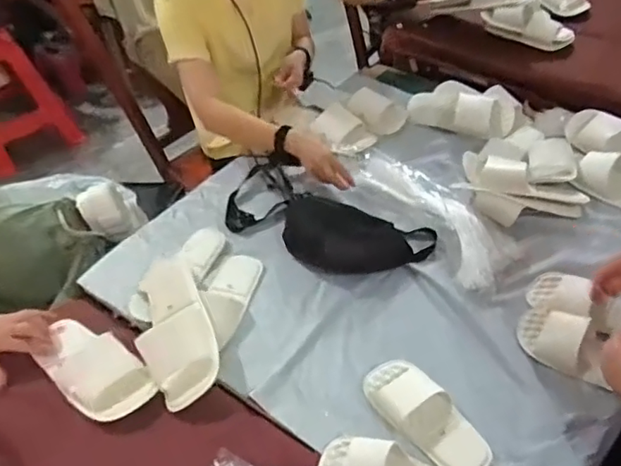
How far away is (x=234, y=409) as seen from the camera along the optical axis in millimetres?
863

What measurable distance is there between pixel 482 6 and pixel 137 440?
1.123 meters

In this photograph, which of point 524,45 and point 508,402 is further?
point 524,45

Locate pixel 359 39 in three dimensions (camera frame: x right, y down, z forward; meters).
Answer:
(0.174, -0.582, 1.744)

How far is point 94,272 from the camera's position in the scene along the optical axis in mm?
1103

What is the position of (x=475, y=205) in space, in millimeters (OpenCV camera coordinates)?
(318, -49, 994)

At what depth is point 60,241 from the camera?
128.4cm

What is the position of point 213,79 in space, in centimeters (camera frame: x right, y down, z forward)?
(-18.3, -31.1, 124.0)

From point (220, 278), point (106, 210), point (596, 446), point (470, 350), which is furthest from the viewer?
point (106, 210)

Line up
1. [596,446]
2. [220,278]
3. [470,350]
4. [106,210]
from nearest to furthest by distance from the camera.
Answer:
[596,446] < [470,350] < [220,278] < [106,210]

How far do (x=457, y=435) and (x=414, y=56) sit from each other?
96.5 centimetres

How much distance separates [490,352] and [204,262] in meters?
0.546

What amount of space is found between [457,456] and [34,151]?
2.041 meters

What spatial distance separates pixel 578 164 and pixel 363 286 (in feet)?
1.601

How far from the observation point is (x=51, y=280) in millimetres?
1330

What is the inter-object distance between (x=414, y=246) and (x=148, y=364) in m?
0.488

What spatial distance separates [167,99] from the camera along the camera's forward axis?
1599mm

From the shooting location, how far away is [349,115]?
1.220 meters

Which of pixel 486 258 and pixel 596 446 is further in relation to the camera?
pixel 486 258

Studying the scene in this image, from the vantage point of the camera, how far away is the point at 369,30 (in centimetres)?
174.7

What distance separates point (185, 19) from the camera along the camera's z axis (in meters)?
1.190

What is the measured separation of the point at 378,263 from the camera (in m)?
0.999

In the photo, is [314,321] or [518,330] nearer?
[518,330]
